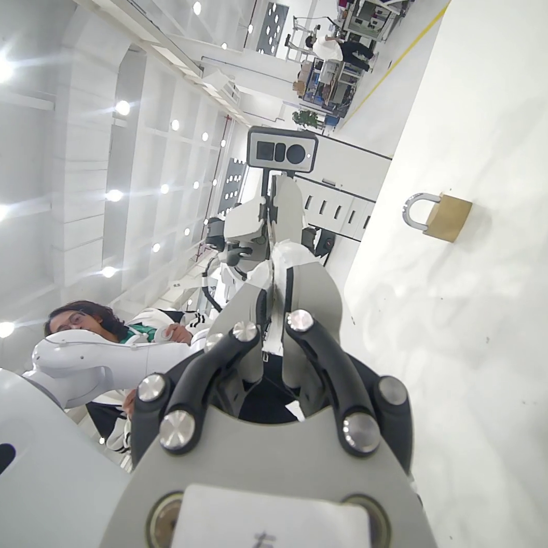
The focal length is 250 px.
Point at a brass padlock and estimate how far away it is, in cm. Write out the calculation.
Position in the image: (447, 217)
Edge pixels: (428, 236), (441, 194)
Apparent span = √((441 − 428)² + (236 − 194)²) = 44 px
Actual span ≈ 4.6 cm
Depth = focal length × actual span ÷ apparent span = 250 × 4.6 ÷ 44 = 26.1 cm
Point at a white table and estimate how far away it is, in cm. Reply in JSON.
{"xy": [497, 337], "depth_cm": 18.5}
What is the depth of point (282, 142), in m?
0.236
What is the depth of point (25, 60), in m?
2.169
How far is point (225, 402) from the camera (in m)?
0.079
